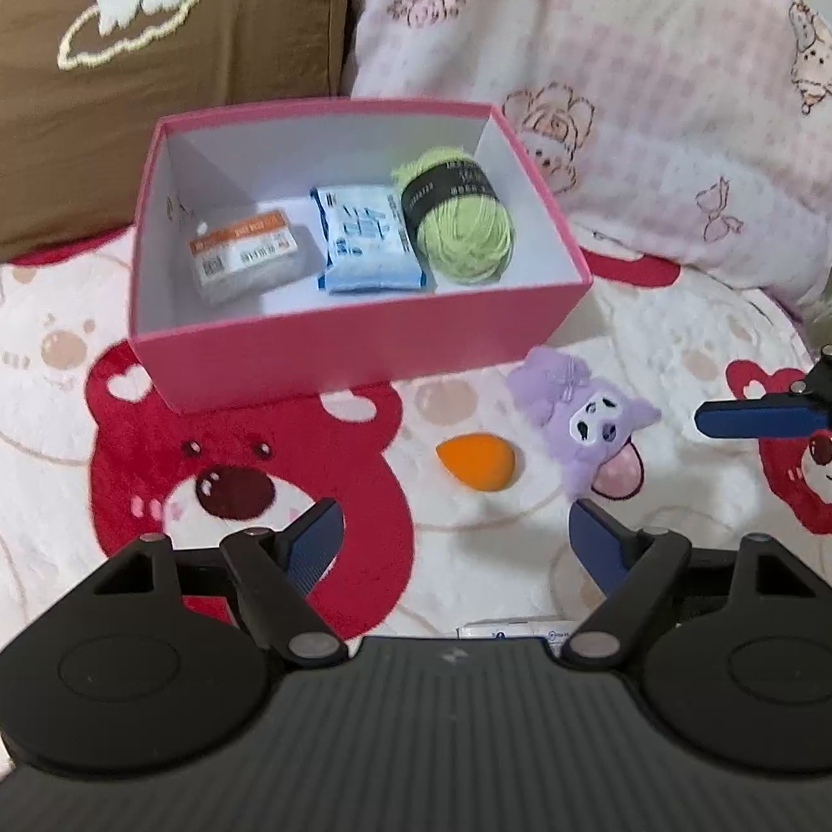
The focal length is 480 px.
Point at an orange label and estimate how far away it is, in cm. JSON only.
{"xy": [273, 221], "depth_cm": 34.6}
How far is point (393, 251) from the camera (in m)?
0.36
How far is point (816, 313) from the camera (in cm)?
73.1
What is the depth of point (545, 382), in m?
0.35
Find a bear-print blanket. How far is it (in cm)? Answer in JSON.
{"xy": [60, 454], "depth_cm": 25.8}
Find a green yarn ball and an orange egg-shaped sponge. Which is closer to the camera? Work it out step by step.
Green yarn ball: at (465, 238), depth: about 35.8 cm
Orange egg-shaped sponge: at (483, 460), depth: about 31.4 cm
Compare the depths: 31.4 < 35.8
Closer: orange egg-shaped sponge
